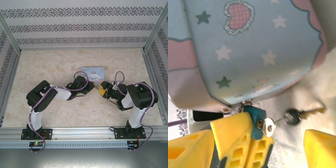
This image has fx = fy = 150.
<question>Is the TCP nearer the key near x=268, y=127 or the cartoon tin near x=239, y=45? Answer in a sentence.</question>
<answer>Of the key near x=268, y=127 and the cartoon tin near x=239, y=45, the manipulator's fingertips sit nearer to the key.</answer>
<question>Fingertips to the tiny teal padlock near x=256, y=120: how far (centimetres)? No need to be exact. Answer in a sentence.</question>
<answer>The tiny teal padlock near x=256, y=120 sits 3 cm from the gripper's fingertips.</answer>
